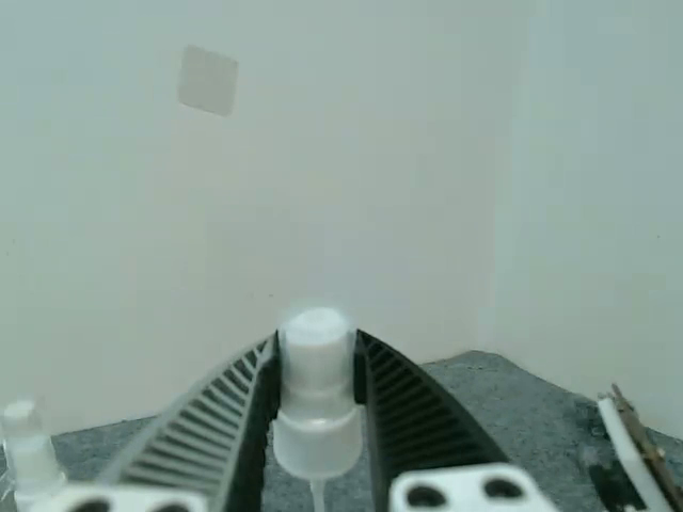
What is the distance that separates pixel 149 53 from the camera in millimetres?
432

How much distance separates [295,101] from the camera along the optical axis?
51.1 centimetres

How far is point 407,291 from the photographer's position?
674 millimetres

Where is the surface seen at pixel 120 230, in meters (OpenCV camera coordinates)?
(-0.211, -0.027, 0.465)

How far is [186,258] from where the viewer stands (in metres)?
0.506

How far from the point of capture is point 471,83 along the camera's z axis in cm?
61.6

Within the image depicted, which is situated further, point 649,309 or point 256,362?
point 649,309

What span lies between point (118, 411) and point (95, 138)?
0.282 meters

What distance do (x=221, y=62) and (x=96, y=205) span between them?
179 millimetres

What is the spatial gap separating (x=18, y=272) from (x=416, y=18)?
0.486 metres

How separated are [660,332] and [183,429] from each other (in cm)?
66.7

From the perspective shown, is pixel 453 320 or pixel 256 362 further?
pixel 453 320

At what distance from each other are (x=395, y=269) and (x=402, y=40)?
0.282 metres

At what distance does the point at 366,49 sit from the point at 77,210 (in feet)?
1.110

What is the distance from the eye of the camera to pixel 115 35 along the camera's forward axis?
1.363 feet

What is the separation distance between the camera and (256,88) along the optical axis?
0.487 meters

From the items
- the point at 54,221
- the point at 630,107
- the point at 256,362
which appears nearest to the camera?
the point at 256,362

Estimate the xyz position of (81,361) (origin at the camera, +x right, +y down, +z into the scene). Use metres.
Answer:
(-0.256, 0.102, 0.480)

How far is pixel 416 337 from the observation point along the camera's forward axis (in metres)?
0.709

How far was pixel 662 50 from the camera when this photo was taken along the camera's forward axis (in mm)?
549

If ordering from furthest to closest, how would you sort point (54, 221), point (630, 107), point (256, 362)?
point (630, 107) → point (54, 221) → point (256, 362)

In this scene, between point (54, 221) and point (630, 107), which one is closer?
point (54, 221)

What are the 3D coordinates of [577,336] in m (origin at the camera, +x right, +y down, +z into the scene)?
(0.329, 0.107, 0.667)
